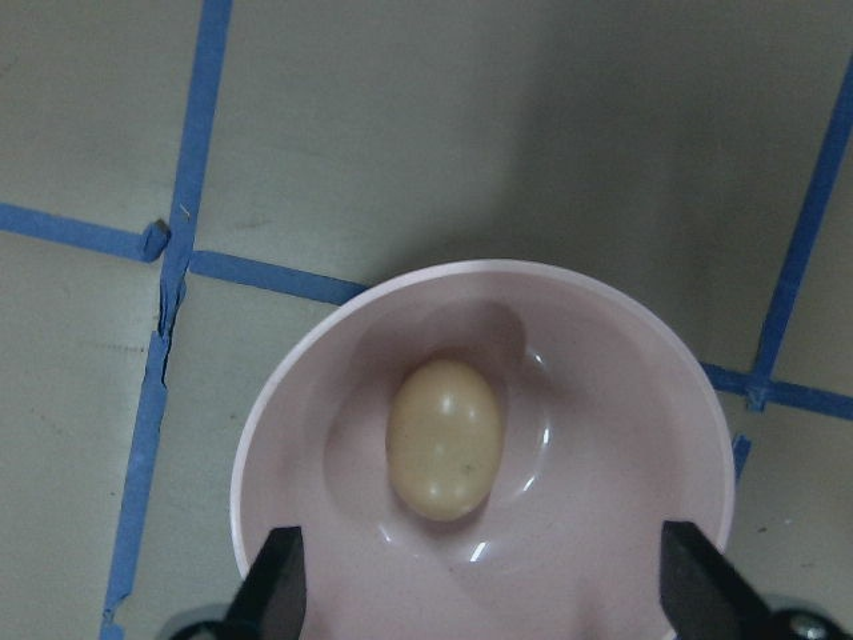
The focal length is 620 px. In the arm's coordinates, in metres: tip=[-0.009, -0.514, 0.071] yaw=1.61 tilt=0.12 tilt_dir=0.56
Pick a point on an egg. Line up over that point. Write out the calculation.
Egg: pixel (444, 436)
Where the gripper would land: (460, 470)
Error right in the picture ≈ -0.006 m
Error up in the picture ≈ 0.011 m
Picture right, in the arm's axes = (cos(yaw), sin(yaw)) = (cos(1.61), sin(1.61)) = (-0.039, 0.999)
Picture up, in the arm's axes = (-sin(yaw), cos(yaw)) = (-0.999, -0.039)
Move = error right · picture right + error up · picture up = -0.006 · (-0.039, 0.999) + 0.011 · (-0.999, -0.039) = (-0.011, -0.006) m
Goal = tip + move = (-0.009, -0.514) + (-0.011, -0.006) = (-0.020, -0.520) m
Distance to move = √((-0.011)² + (-0.006)²) = 0.013 m
Already lined up (within 0.02 m)? 0.013 < 0.02, so yes
